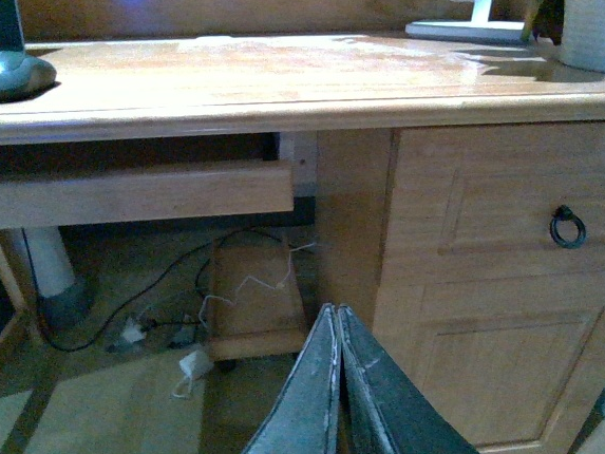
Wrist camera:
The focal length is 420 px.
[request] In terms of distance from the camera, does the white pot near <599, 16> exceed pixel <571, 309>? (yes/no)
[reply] no
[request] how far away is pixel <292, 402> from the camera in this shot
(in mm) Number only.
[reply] 69
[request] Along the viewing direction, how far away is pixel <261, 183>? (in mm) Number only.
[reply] 394
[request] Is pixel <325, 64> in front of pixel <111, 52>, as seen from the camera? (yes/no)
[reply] yes
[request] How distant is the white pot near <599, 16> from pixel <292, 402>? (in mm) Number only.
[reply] 575
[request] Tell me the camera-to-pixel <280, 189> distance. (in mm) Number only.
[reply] 403
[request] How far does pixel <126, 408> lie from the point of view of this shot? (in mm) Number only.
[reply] 980
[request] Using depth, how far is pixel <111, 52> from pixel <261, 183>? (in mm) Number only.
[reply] 437
